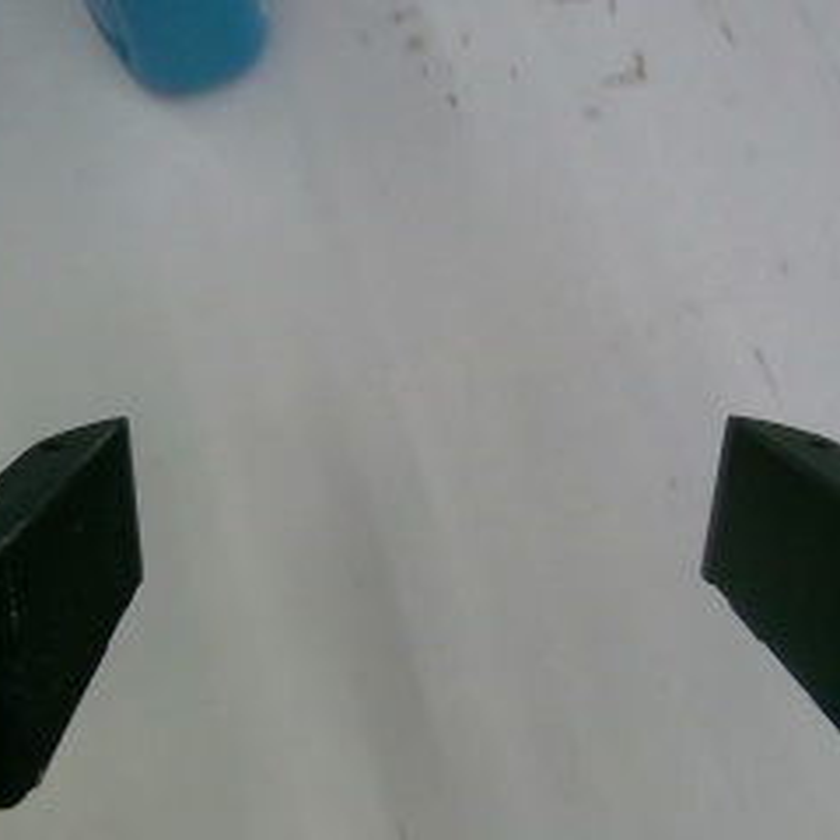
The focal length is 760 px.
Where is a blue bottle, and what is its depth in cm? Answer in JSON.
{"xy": [187, 43], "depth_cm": 20.6}
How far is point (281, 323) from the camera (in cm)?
21.1
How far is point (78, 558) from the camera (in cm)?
8.2
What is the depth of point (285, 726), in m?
0.192
